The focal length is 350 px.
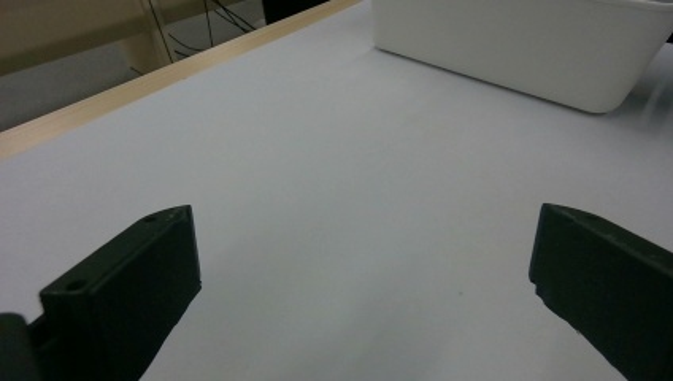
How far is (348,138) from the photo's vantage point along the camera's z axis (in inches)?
11.85

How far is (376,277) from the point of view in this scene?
204 millimetres

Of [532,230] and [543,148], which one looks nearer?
[532,230]

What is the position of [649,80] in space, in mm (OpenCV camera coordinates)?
(326, -115, 357)

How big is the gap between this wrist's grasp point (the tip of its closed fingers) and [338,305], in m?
0.10

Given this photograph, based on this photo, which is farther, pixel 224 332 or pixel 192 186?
pixel 192 186

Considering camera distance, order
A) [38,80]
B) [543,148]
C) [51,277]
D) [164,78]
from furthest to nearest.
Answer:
[38,80], [164,78], [543,148], [51,277]

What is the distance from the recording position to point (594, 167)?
0.27 meters

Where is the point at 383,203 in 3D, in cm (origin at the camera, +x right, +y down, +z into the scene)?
(3.3, 0.9, 24.6)

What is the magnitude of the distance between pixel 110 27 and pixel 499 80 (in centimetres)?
157.8

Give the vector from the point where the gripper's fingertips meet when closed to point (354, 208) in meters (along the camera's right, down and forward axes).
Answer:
(0.003, 0.005, 0.130)

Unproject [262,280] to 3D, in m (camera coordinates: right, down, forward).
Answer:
(-0.044, 0.053, 0.204)

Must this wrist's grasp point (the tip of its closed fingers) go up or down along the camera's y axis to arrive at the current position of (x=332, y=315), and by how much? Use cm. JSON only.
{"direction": "down", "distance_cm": 6.0}

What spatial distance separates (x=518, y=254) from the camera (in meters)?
0.21

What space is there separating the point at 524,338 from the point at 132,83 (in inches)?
18.58

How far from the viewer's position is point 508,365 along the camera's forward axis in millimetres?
168

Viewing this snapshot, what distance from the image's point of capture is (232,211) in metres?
0.24

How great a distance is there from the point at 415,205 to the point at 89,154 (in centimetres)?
27.3

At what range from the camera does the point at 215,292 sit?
0.20 m

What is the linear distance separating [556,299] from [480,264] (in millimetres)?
129

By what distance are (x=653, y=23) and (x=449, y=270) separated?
9.44 inches

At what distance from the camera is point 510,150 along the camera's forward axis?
285mm

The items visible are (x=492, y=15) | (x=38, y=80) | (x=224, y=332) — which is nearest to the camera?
(x=224, y=332)

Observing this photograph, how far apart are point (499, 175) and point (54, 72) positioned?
7.073 ft

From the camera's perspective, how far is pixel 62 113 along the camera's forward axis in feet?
1.21

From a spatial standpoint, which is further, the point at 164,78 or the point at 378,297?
the point at 164,78

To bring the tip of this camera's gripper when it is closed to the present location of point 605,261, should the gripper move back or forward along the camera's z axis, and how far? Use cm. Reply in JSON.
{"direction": "back", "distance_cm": 4.2}
